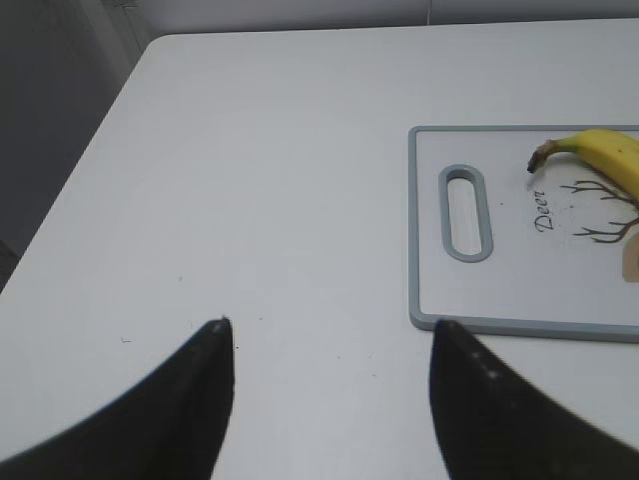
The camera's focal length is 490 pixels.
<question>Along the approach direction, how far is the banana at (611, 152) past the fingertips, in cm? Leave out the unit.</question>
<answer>31.7</answer>
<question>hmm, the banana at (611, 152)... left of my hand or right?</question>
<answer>right</answer>
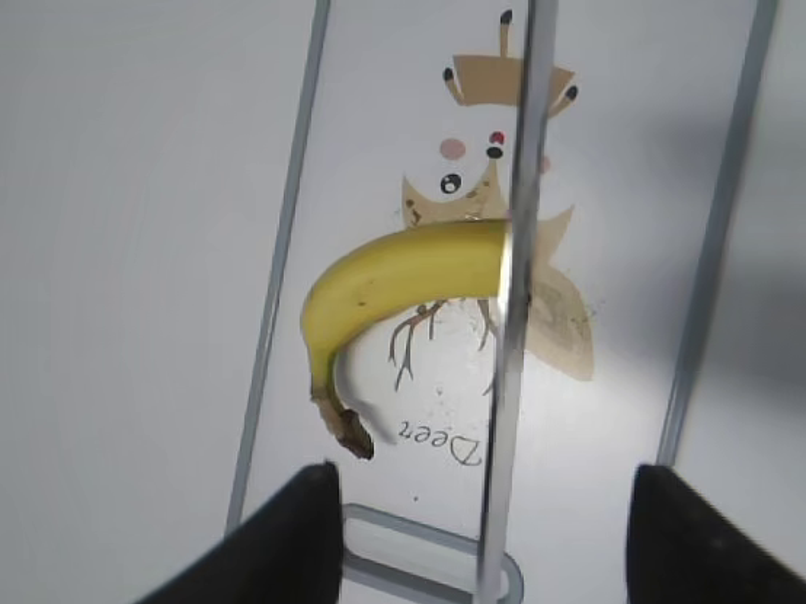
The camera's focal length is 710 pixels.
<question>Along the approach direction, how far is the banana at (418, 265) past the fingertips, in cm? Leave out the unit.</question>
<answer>21.7</answer>
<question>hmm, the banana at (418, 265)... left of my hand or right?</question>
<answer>left</answer>
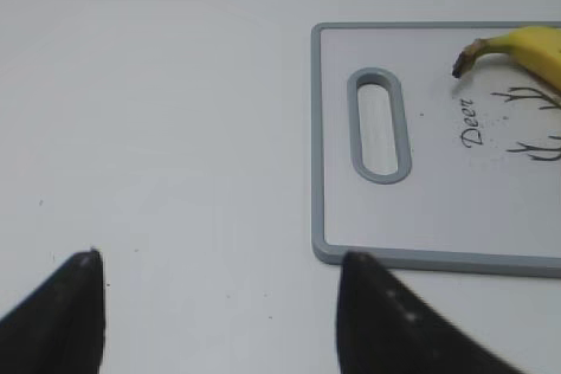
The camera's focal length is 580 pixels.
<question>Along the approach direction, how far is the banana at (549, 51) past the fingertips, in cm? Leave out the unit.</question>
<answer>31.9</answer>
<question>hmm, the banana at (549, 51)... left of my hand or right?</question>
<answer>right</answer>
